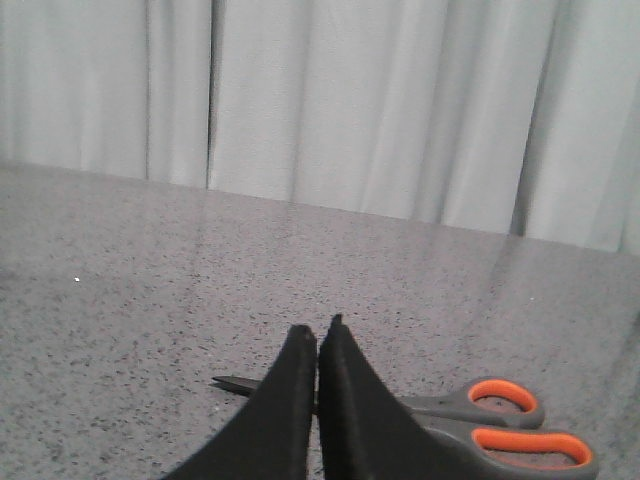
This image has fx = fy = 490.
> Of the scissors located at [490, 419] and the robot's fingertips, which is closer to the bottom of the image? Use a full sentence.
The scissors located at [490, 419] is nearer the bottom of the image than the robot's fingertips.
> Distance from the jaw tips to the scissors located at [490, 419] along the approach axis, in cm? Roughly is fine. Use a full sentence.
The approach-axis offset between the TCP and the scissors located at [490, 419] is 11 cm.
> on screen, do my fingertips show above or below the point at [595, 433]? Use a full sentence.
The fingertips appear above the point at [595, 433] in the image.
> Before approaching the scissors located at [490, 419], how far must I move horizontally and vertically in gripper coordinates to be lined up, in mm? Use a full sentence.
To line the gripper up with the scissors located at [490, 419] in its own frame, it should move 93 mm to the right and 121 mm down.
